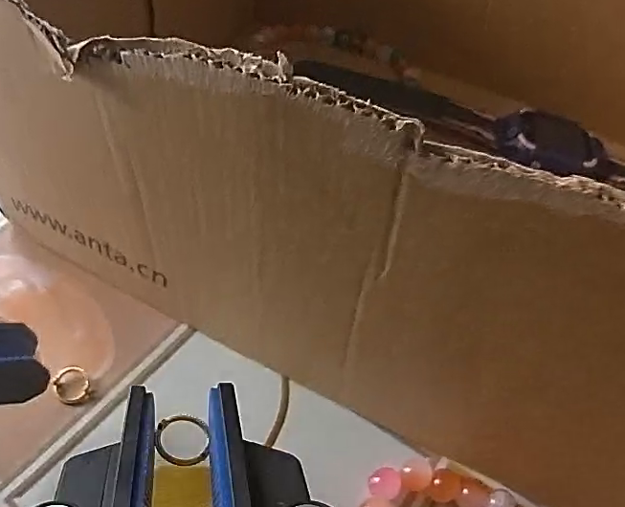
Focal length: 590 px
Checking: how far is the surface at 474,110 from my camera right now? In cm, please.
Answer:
About 29.6 centimetres.
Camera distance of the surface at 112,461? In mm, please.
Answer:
About 93 millimetres.
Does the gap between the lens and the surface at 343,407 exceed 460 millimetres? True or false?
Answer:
False.
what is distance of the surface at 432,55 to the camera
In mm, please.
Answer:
About 295 millimetres.
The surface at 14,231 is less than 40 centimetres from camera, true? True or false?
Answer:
True.
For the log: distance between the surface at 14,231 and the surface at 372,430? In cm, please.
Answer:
About 18.1 centimetres.
